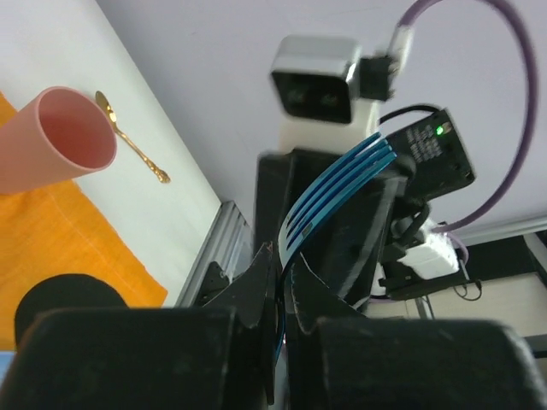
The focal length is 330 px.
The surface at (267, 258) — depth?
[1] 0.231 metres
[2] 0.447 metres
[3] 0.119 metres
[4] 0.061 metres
3
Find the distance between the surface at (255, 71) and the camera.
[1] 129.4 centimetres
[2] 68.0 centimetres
2
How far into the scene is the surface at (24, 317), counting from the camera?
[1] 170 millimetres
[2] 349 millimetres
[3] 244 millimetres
2
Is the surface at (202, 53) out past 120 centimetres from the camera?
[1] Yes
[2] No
2
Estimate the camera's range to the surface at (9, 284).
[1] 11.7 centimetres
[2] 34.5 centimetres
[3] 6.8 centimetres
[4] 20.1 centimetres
2
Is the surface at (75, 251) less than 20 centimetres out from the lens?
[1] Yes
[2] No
2
